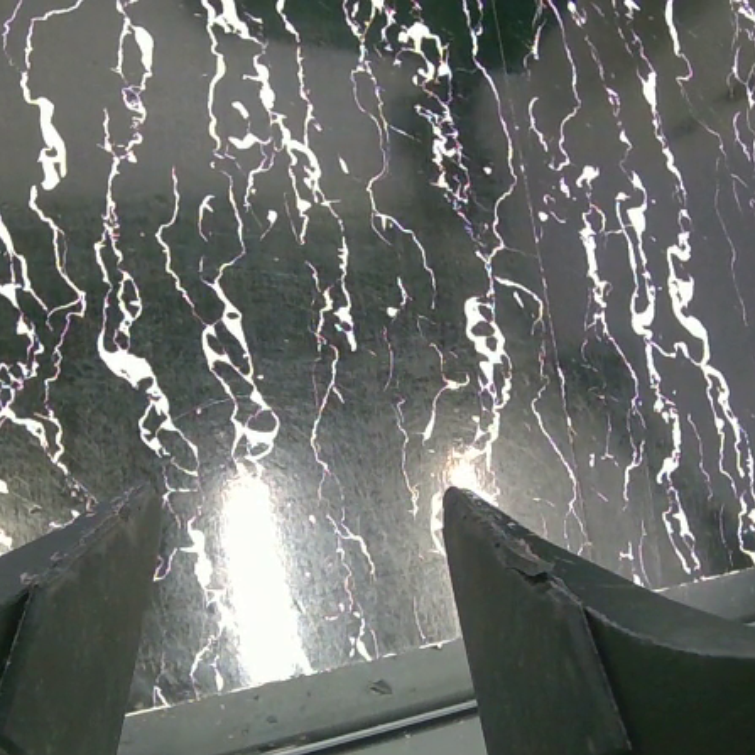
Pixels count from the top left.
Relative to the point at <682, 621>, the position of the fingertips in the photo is higher.
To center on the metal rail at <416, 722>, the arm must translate right.
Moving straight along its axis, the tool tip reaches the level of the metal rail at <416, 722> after 1 in.
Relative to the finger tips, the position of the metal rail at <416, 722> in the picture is lower.
